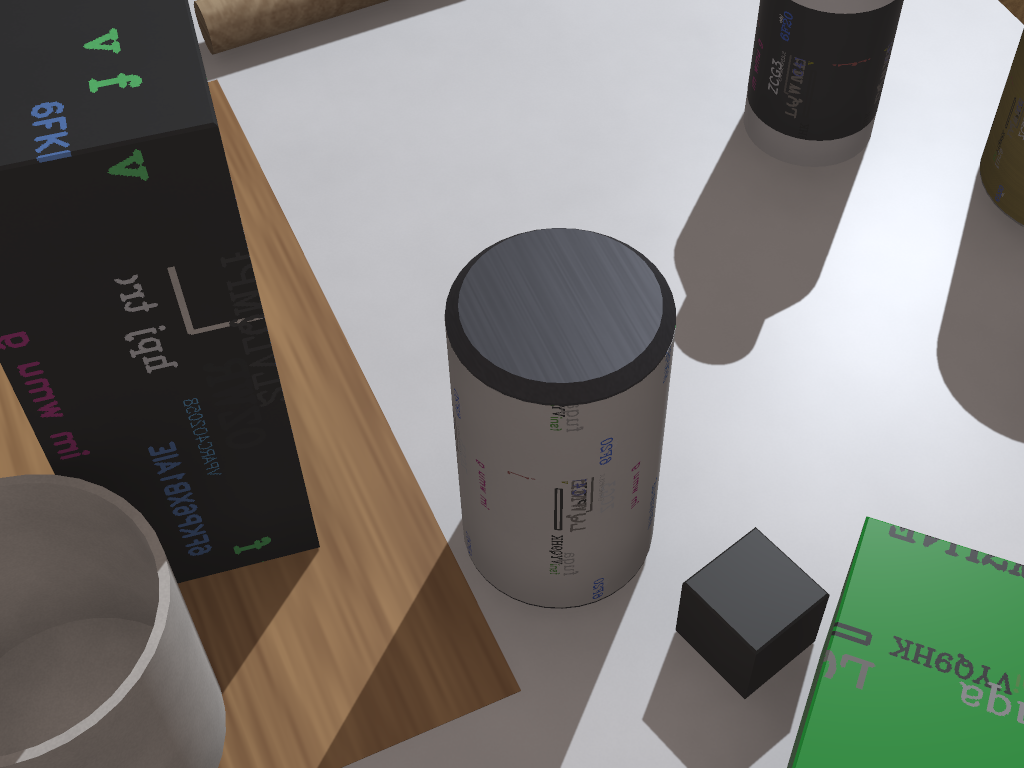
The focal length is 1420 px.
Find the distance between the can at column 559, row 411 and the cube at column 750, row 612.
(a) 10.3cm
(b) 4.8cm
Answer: a
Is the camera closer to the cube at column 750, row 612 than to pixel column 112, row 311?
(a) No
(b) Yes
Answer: a
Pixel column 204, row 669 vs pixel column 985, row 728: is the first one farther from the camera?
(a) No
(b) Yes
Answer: b
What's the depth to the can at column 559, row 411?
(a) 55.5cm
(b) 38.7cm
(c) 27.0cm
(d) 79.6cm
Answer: b
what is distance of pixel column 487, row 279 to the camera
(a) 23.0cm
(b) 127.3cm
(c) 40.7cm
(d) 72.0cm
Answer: c
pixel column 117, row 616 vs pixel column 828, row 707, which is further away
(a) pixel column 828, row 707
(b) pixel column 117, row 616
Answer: b
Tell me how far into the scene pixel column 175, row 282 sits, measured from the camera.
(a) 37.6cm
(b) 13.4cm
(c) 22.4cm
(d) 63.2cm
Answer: a
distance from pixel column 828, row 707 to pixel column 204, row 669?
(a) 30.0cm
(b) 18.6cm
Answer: b
